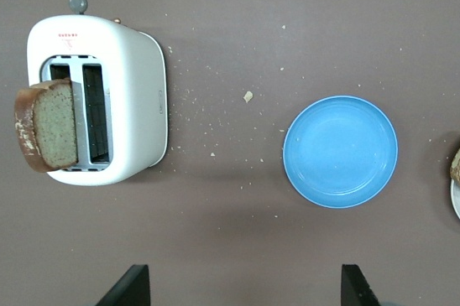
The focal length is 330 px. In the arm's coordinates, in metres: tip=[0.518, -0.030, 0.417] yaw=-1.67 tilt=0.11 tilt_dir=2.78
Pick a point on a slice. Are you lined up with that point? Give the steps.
Slice: at (44, 124)
Spot straight below the gripper: (267, 137)
Error right in the picture ≈ -0.245 m
Error up in the picture ≈ 0.055 m
Picture right, in the arm's axes = (cos(yaw), sin(yaw)) = (cos(-1.67), sin(-1.67)) = (-0.099, -0.995)
Picture up, in the arm's axes = (-sin(yaw), cos(yaw)) = (0.995, -0.099)
Move = error right * picture right + error up * picture up = -0.245 * (-0.099, -0.995) + 0.055 * (0.995, -0.099) = (0.079, 0.238) m
Goal = tip + move = (0.518, -0.030) + (0.079, 0.238) = (0.597, 0.208) m
Distance to move = sqrt(0.079^2 + 0.238^2) = 0.251 m
Lined up (within 0.02 m)? 0.251 >= 0.02, so no
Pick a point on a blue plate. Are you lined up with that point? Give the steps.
Blue plate: at (340, 147)
Spot straight below the gripper: (267, 137)
Error right in the picture ≈ 0.129 m
Error up in the picture ≈ -0.019 m
Picture right, in the arm's axes = (cos(yaw), sin(yaw)) = (cos(-1.67), sin(-1.67)) = (-0.099, -0.995)
Picture up, in the arm's axes = (-sin(yaw), cos(yaw)) = (0.995, -0.099)
Move = error right * picture right + error up * picture up = 0.129 * (-0.099, -0.995) + (-0.019) * (0.995, -0.099) = (-0.032, -0.126) m
Goal = tip + move = (0.518, -0.030) + (-0.032, -0.126) = (0.486, -0.156) m
Distance to move = sqrt((-0.032)^2 + (-0.126)^2) = 0.130 m
Lined up (within 0.02 m)? 0.130 >= 0.02, so no
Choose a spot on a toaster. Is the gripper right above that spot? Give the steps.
Toaster: at (114, 64)
Spot straight below the gripper: (267, 137)
Error right in the picture ≈ -0.186 m
Error up in the picture ≈ 0.122 m
Picture right, in the arm's axes = (cos(yaw), sin(yaw)) = (cos(-1.67), sin(-1.67)) = (-0.099, -0.995)
Picture up, in the arm's axes = (-sin(yaw), cos(yaw)) = (0.995, -0.099)
Move = error right * picture right + error up * picture up = -0.186 * (-0.099, -0.995) + 0.122 * (0.995, -0.099) = (0.140, 0.173) m
Goal = tip + move = (0.518, -0.030) + (0.140, 0.173) = (0.658, 0.143) m
Distance to move = sqrt(0.140^2 + 0.173^2) = 0.223 m
Lined up (within 0.02 m)? 0.223 >= 0.02, so no
